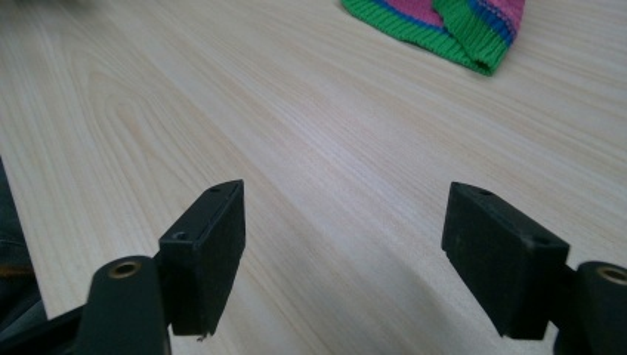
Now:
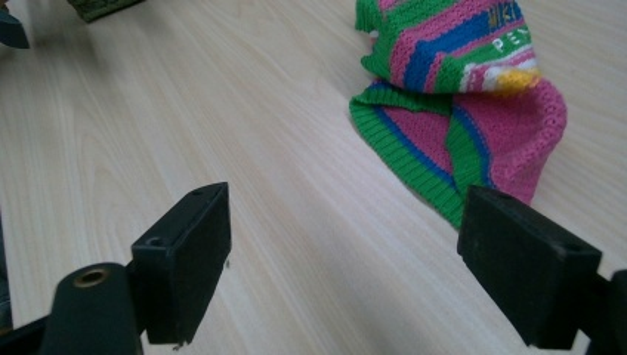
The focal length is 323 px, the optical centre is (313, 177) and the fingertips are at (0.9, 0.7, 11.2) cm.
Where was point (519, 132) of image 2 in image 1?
out of view
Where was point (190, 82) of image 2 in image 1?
[179, 2]
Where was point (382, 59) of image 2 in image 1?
out of view
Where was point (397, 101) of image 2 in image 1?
out of view
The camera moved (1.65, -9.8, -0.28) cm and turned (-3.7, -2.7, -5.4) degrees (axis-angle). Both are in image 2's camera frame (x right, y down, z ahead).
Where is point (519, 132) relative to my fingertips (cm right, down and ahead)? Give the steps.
Same point in image 1: out of view, so can't triangulate
Depth ~ 17.2 cm
Right of the camera = (x - centre x) * depth / focal length = (519 - 313) * 17.2 / 323 = 11.0 cm
Down from the camera = (y - centre y) * depth / focal length = (132 - 177) * 17.2 / 323 = -2.4 cm
Offset = (right, down, depth) - fingertips = (11.0, -2.4, 17.2) - (0.9, 0.7, 11.2) = (10.1, -3.1, 6.0) cm
Between the fingers? no
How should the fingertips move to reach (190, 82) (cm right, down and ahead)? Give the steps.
Same point in image 1: (179, 2)
Lens distortion: small
Corrected for the turn = (179, 2) rotated by (3.7, 2.7, 5.4) degrees = (210, -34)
Disparity in y = -34 - 82 = -116 px
Pixels from centre = -34 - 177 = -211 px
Depth = (focal length * move down - pixels from centre * move ahead) / disparity = (323 * (-9.8) - (-211) * (-0.28)) / (-116) = (-3165.4 - 59.08) / (-116) = -3224.48 / (-116) = 27.8 cm
Right of the camera ~ -10.7 cm
Down from the camera ~ -8.3 cm
Offset = (right, down, depth) - fingertips = (-10.7, -8.3, 27.8) - (0.9, 0.7, 11.2) = (-11.6, -9.0, 16.6) cm
Between the fingers? no
